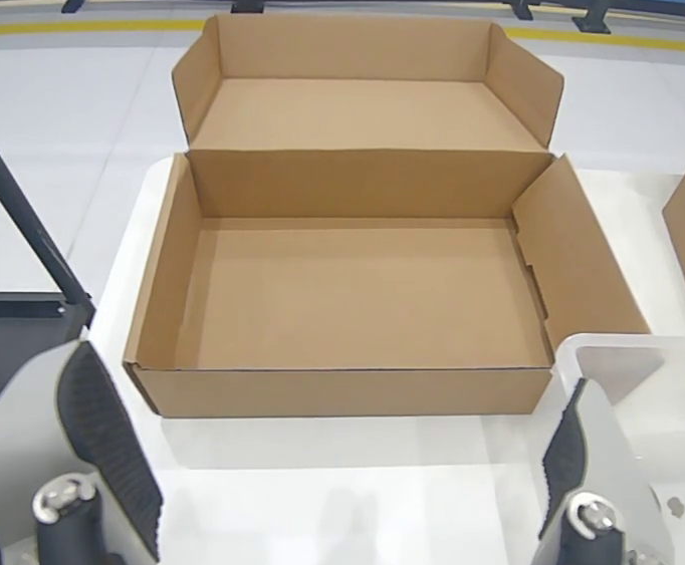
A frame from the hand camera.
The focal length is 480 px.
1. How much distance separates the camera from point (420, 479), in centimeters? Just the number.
29.6
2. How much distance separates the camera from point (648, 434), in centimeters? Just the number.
33.1
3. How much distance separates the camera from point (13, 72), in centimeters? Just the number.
161.4
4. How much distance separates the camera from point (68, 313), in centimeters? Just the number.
54.6
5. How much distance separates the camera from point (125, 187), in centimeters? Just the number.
129.1
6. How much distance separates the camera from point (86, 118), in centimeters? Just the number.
147.0
